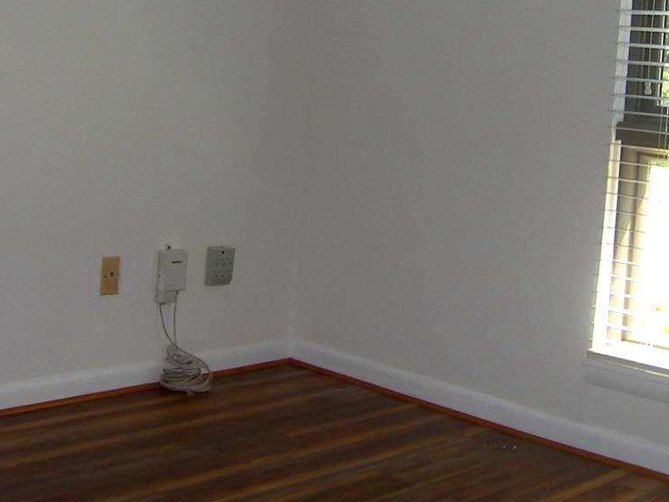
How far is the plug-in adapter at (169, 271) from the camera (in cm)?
409.5
